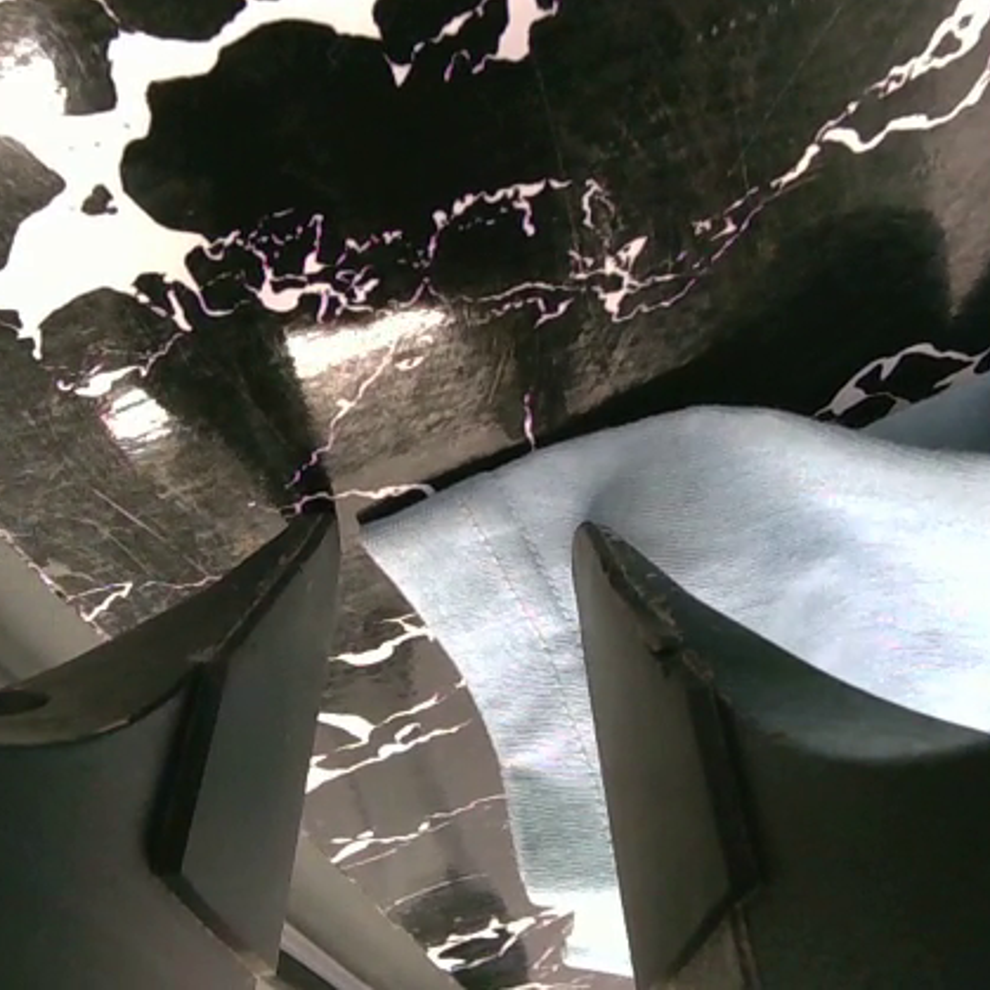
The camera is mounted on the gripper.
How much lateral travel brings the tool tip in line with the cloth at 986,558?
85 millimeters right.
